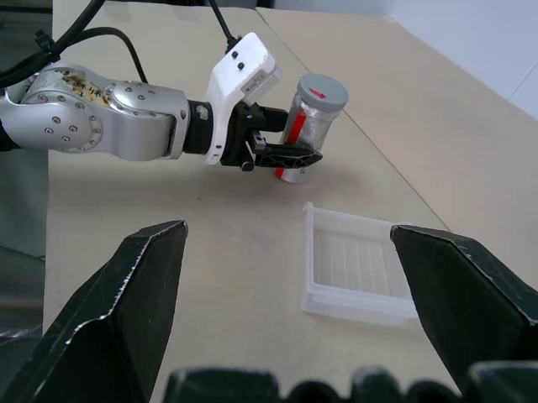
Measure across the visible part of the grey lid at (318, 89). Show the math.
True span: about 5.0 cm
Endpoints: (299, 80), (346, 103)
Span in pixels = sqrt((346 - 299)^2 + (103 - 80)^2) = 52 px
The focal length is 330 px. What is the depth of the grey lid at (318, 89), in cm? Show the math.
Distance = focal length * true span / span in pixels = 330 * 5.0 / 52 = 31.7 cm
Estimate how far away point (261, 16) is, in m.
0.709
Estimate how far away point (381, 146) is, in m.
0.469
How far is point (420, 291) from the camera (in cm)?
8.6
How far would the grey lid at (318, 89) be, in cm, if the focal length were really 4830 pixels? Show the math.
Distance = focal length * true span / span in pixels = 4830 * 5.0 / 52 = 464.4 cm
